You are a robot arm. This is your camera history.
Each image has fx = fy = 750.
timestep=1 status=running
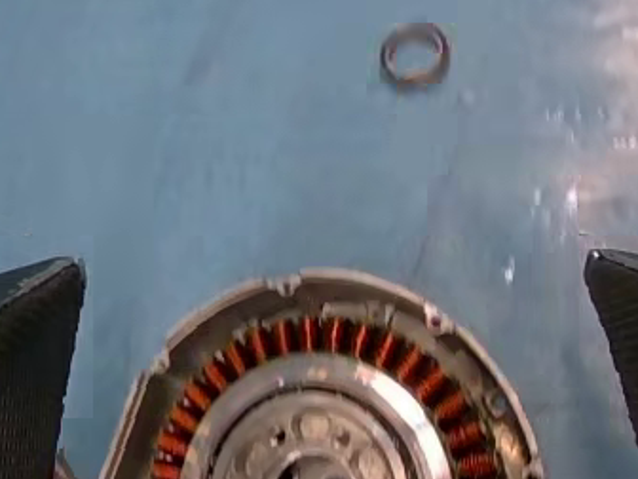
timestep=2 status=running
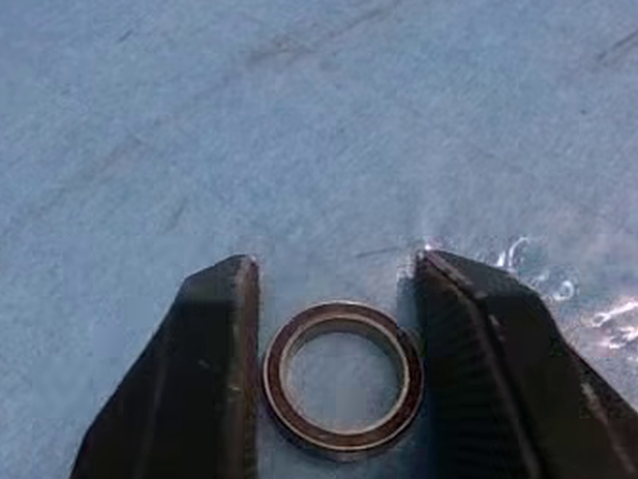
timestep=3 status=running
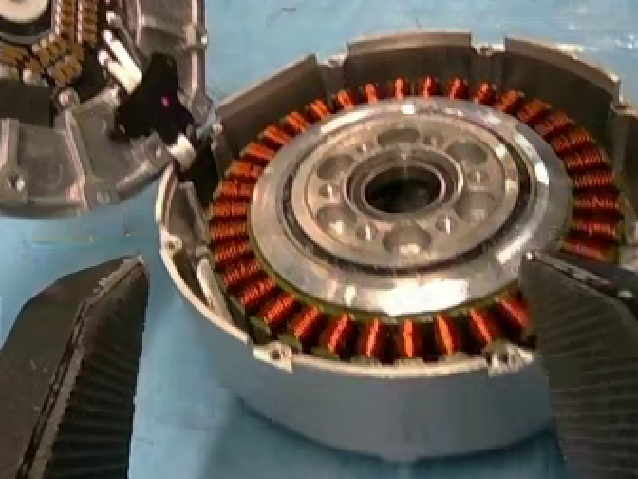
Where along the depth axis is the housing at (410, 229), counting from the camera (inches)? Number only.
5.4

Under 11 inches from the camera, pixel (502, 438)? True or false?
true

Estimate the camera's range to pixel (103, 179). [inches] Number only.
5.4

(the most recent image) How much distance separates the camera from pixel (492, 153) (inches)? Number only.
5.8

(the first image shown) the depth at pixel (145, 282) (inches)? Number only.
8.8

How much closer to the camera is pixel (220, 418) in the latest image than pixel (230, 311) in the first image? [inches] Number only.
1.1

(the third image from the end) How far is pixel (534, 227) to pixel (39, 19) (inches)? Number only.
7.9

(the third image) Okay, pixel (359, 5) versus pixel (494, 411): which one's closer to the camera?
pixel (494, 411)

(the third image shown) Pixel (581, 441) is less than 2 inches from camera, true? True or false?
false

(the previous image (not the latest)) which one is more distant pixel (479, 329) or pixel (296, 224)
pixel (296, 224)

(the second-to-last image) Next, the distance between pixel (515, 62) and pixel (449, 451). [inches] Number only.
3.1

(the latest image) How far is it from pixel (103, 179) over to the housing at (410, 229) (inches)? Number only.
2.3

